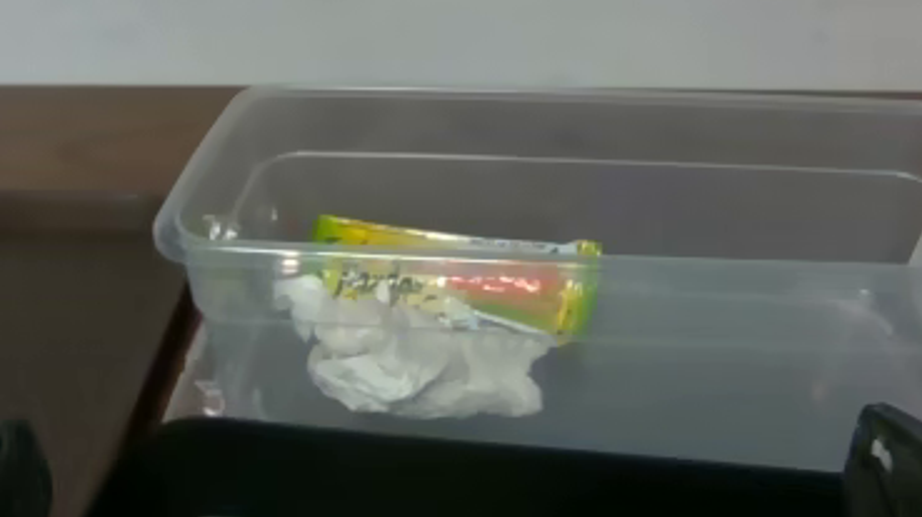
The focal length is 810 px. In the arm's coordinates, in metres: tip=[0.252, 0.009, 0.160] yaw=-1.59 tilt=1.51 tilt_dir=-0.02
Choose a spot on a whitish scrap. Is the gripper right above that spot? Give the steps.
Whitish scrap: at (416, 360)
Where the gripper would land: below the image
Gap right in the image ≈ -0.008 m
Gap up in the image ≈ 0.159 m
Image right, in the arm's axes = (cos(yaw), sin(yaw)) = (cos(-1.59), sin(-1.59)) = (-0.019, -1.000)
Image up, in the arm's axes = (-sin(yaw), cos(yaw)) = (1.000, -0.019)
Move = gap right × image right + gap up × image up = -0.008 × (-0.019, -1.000) + 0.159 × (1.000, -0.019) = (0.159, 0.005) m
New position = tip + move = (0.252, 0.009) + (0.159, 0.005) = (0.411, 0.014) m
Length of the move = √(0.159² + 0.005²) = 0.159 m
Lined up (within 0.02 m)? 0.159 ≥ 0.02, so no
